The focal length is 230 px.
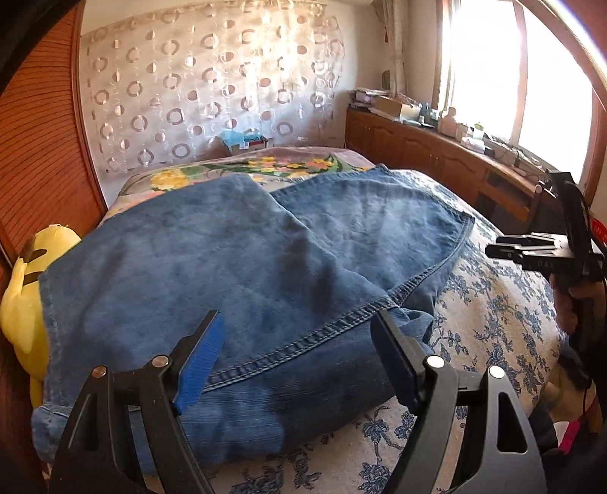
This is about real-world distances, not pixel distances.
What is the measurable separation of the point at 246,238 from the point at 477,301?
0.249 metres

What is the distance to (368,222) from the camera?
27.7cm

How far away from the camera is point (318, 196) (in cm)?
31.5

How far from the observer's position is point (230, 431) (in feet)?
0.303

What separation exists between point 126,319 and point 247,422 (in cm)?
10.7

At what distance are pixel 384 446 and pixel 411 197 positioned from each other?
34.6 cm

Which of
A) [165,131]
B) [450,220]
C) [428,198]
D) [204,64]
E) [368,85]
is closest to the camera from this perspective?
[450,220]

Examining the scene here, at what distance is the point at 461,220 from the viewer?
30.4 centimetres

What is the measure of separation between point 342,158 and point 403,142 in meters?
0.588

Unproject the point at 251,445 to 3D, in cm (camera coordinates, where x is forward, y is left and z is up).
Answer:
(9.1, 2.3, -9.9)

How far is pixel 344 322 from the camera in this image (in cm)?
14.7

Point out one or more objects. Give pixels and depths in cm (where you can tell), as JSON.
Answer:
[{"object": "small box", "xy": [243, 141], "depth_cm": 170.2}, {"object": "yellow plush toy", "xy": [23, 296]}, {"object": "low wooden cabinet", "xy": [436, 152], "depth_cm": 123.9}]

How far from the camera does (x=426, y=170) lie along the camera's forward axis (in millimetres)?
1365

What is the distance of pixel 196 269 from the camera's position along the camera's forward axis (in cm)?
17.5

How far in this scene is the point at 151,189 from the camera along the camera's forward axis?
0.910 meters

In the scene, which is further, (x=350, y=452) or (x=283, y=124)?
(x=283, y=124)

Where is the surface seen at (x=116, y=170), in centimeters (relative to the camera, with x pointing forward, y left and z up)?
(148.0, 154.9, 72.7)

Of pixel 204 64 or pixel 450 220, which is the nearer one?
pixel 450 220
